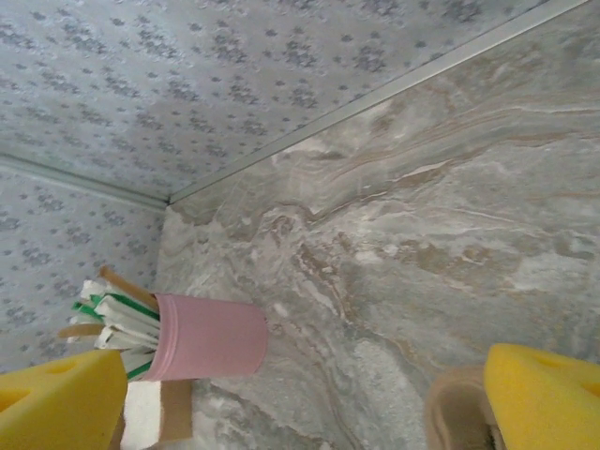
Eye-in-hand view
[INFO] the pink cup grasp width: 3.9 inches
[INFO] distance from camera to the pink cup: 18.0 inches
